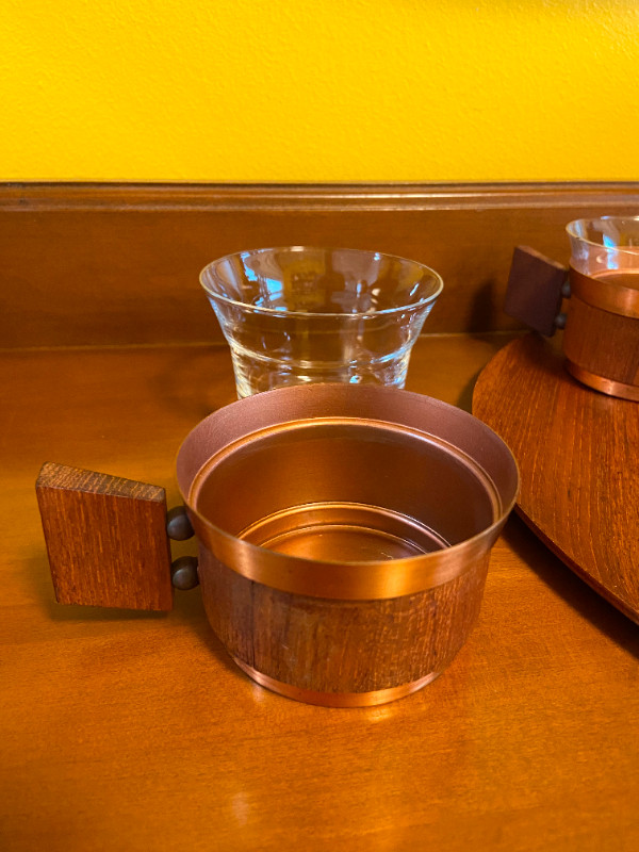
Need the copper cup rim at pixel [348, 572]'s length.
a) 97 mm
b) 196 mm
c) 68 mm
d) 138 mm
c)
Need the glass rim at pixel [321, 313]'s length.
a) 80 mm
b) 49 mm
a)
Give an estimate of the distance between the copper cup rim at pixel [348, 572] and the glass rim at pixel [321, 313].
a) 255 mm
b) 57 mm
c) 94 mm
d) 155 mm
d)
